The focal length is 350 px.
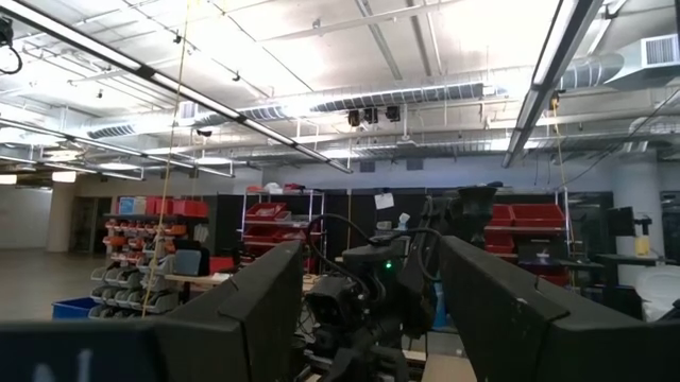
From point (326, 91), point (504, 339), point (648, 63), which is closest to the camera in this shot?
point (504, 339)

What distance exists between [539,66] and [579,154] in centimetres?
260.7

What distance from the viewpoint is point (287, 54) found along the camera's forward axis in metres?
3.504

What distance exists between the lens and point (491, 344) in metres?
0.077

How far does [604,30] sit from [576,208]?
95.30 inches

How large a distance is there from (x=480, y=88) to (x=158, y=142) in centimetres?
470.0

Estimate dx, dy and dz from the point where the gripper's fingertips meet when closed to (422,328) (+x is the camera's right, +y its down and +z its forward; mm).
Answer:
(96, 160, 348)

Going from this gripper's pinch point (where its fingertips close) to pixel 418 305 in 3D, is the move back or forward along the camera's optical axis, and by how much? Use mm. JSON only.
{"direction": "forward", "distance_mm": 335}

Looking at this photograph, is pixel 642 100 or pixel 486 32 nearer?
pixel 486 32

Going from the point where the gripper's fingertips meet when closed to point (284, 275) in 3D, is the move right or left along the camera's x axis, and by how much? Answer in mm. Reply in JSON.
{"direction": "left", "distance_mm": 24}

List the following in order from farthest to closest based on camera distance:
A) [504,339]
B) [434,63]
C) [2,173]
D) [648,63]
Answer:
[2,173]
[434,63]
[648,63]
[504,339]

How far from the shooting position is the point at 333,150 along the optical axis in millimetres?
5432

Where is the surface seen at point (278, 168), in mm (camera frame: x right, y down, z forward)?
(-1063, -434, 5729)

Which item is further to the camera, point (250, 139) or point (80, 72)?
point (250, 139)

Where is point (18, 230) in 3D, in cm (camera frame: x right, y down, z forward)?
(-485.7, 54.8, 510.3)

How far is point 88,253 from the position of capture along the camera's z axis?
17.861 ft

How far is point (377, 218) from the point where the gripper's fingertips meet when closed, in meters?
5.241

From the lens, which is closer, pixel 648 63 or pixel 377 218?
pixel 648 63

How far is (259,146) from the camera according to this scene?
5.468 meters

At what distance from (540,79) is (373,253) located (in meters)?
3.296

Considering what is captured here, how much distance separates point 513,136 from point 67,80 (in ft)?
18.308

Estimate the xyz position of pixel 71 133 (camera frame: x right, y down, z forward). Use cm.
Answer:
(-380.1, -85.8, 477.2)

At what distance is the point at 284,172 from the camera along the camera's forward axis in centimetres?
570.1

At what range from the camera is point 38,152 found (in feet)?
17.274

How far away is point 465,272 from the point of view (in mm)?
88

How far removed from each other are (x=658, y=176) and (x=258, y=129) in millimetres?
5357

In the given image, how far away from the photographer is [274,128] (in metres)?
5.156
